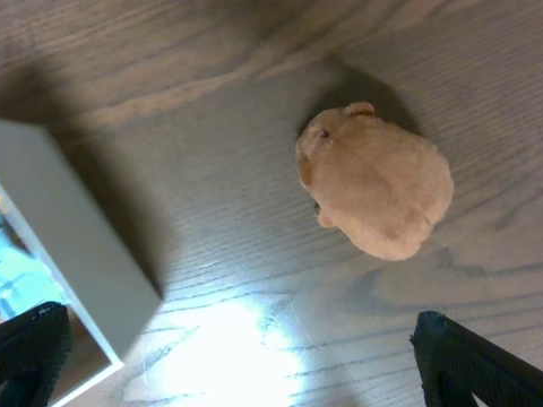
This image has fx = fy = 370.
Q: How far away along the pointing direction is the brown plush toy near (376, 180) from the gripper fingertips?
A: 137 millimeters.
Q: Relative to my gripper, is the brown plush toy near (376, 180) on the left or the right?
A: Right.
